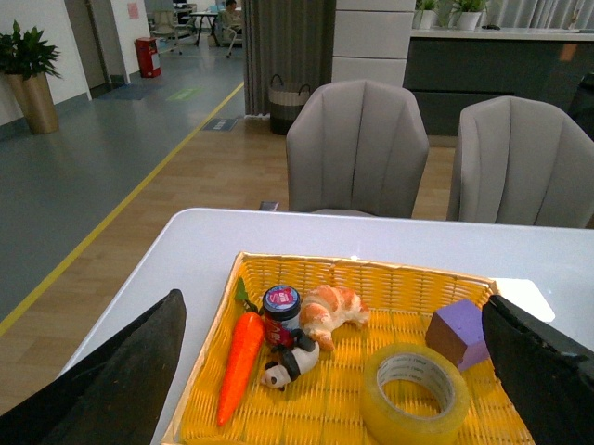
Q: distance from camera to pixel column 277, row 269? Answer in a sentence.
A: Seen from the camera, pixel column 277, row 269 lies at a depth of 56.1cm.
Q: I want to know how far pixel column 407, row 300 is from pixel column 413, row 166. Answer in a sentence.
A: In the real scene, pixel column 407, row 300 and pixel column 413, row 166 are separated by 57.2cm, point to point.
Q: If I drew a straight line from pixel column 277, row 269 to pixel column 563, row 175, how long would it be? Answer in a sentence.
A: The real-world distance between pixel column 277, row 269 and pixel column 563, row 175 is approximately 90.7cm.
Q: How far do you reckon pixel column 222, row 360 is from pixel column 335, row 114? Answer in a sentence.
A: Measured point to point, pixel column 222, row 360 and pixel column 335, row 114 are 82.5cm apart.
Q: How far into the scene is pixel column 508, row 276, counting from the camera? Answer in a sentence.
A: The depth of pixel column 508, row 276 is 65.0cm.
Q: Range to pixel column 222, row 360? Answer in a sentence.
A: Seen from the camera, pixel column 222, row 360 lies at a depth of 44.3cm.
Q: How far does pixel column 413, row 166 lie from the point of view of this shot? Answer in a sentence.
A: Pixel column 413, row 166 sits 102.9cm from the camera.
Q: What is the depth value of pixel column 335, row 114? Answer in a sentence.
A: Pixel column 335, row 114 is at a depth of 107.6cm.
